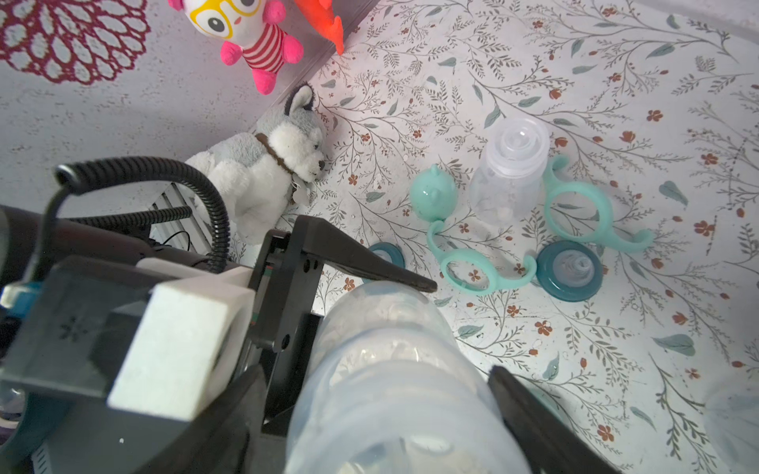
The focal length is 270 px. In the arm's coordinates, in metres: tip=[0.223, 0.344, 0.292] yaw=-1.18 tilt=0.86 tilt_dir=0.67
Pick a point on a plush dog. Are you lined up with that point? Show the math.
Plush dog: pixel (262, 163)
Going straight down, the gripper lands at: (442, 349)
Error right in the picture ≈ -0.234 m
Error up in the picture ≈ 0.238 m
Picture right, in the arm's axes = (cos(yaw), sin(yaw)) = (cos(-1.18), sin(-1.18)) = (0.381, -0.925)
Picture up, in the arm's axes = (-sin(yaw), cos(yaw)) = (0.925, 0.381)
Move = error right × picture right + error up × picture up = -0.234 × (0.381, -0.925) + 0.238 × (0.925, 0.381) = (0.131, 0.307) m
Goal = tip + move = (0.223, 0.344) + (0.131, 0.307) = (0.354, 0.651) m
Length of the move = √(0.131² + 0.307²) = 0.334 m
Lined up (within 0.02 m)? 0.334 ≥ 0.02, so no
